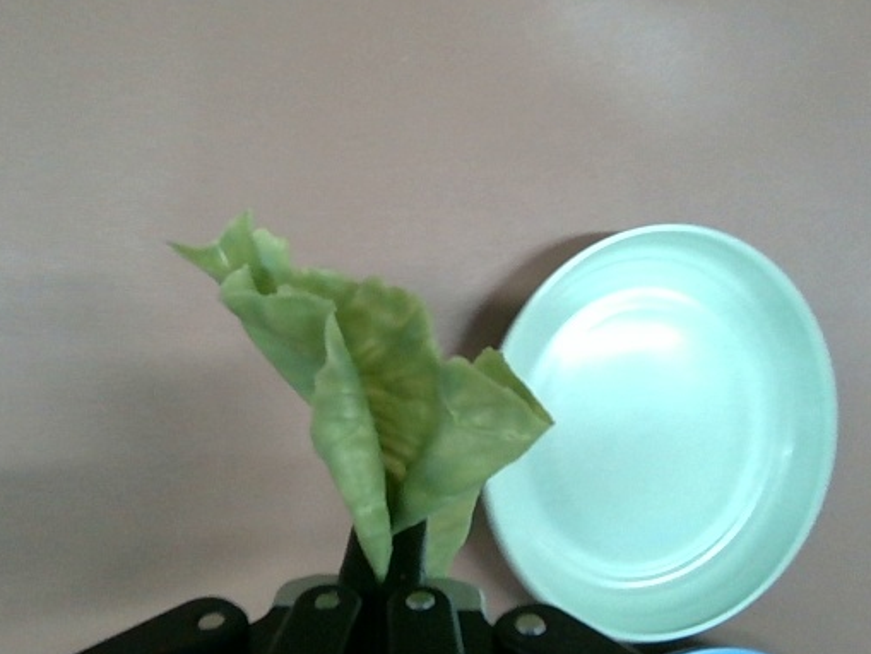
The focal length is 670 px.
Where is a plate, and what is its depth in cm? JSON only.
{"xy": [671, 348], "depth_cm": 33.2}
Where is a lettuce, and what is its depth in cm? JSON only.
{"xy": [416, 425], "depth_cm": 13.9}
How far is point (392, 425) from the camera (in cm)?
13.9
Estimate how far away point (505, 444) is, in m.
0.140
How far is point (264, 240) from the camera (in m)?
0.141
